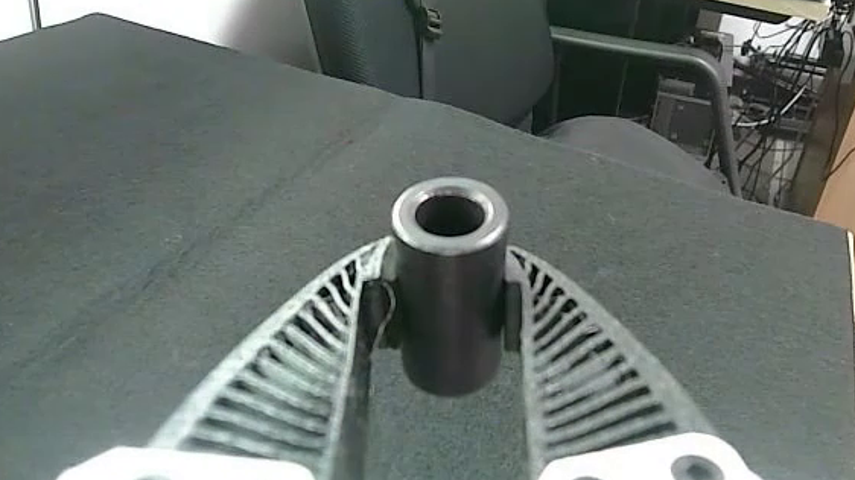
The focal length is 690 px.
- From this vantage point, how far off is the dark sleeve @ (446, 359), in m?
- Roughly 0.124 metres
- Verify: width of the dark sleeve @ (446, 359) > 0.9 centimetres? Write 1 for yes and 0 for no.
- 1
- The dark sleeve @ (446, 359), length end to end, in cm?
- Roughly 4.2 centimetres
